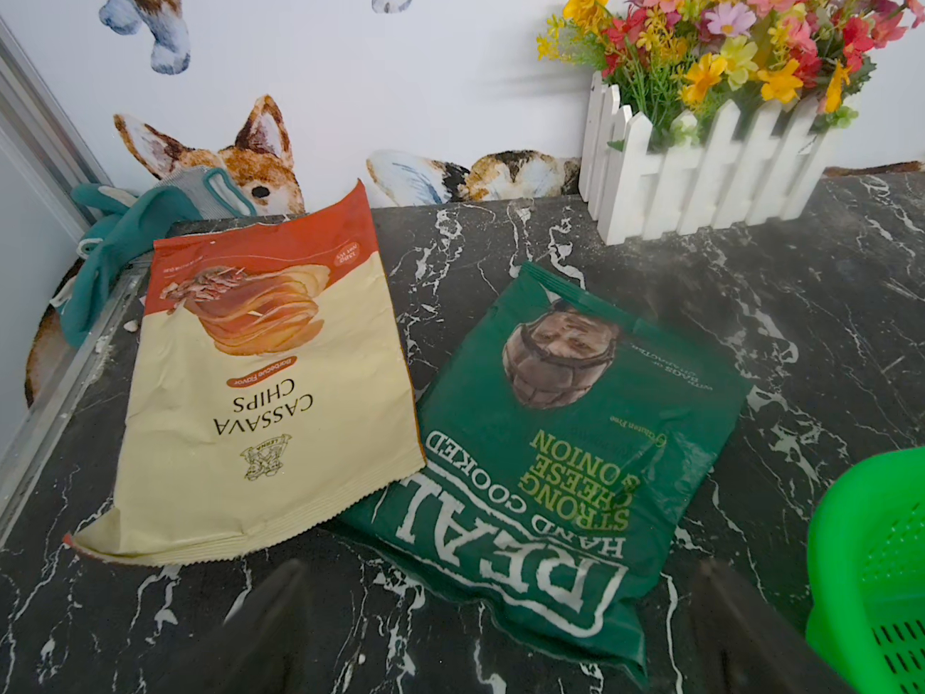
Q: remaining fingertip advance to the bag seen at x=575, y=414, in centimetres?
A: About 18.1 centimetres.
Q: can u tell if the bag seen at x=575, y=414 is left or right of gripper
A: Right.
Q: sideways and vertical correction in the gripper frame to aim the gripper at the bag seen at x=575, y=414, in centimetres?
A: 4.4 centimetres right / 9.9 centimetres down.
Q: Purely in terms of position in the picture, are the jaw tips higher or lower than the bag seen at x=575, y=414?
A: Lower.
